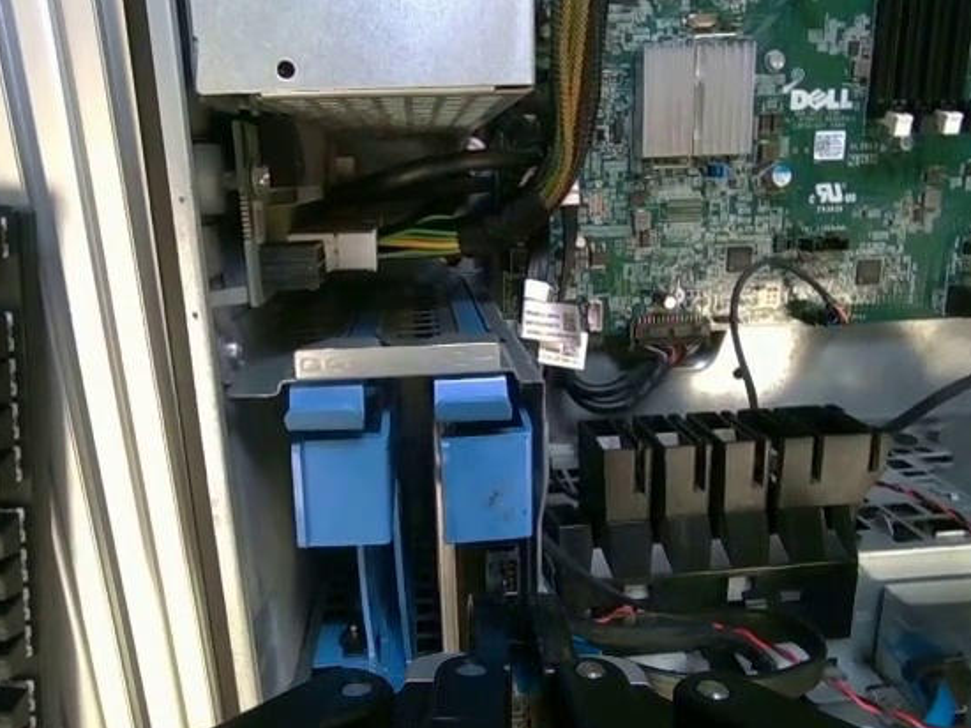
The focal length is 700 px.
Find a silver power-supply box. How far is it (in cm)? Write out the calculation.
Position in the image: (357, 4)
Opposite edges: (191, 22), (534, 22)
Size in the image = 534 - 191 = 343 px
Physical size ≈ 6.1 cm
Distance = focal length × physical size / size in the image = 700 × 6.1 / 343 = 12.4 cm
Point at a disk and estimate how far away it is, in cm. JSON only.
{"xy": [486, 474], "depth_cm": 15.5}
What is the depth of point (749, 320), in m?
0.295
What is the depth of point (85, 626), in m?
0.334
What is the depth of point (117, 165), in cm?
28.3
